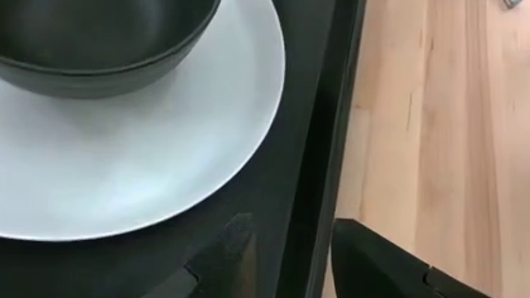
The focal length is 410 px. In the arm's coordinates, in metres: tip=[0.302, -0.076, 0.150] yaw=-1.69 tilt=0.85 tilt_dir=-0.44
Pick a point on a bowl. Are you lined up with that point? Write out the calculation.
Bowl: at (75, 9)
Where the gripper would land, going straight down: (192, 295)
Offset right in the picture ~ -0.091 m
Offset up in the picture ~ 0.169 m
Picture right, in the arm's axes = (cos(yaw), sin(yaw)) = (cos(-1.69), sin(-1.69)) = (-0.119, -0.993)
Picture up, in the arm's axes = (-sin(yaw), cos(yaw)) = (0.993, -0.119)
Move = offset right * picture right + offset up * picture up = -0.091 * (-0.119, -0.993) + 0.169 * (0.993, -0.119) = (0.179, 0.070) m
New position = tip + move = (0.302, -0.076) + (0.179, 0.070) = (0.481, -0.006) m
Length of the move = sqrt(0.179**2 + 0.070**2) = 0.192 m
Lined up (within 0.02 m)? 0.192 >= 0.02, so no
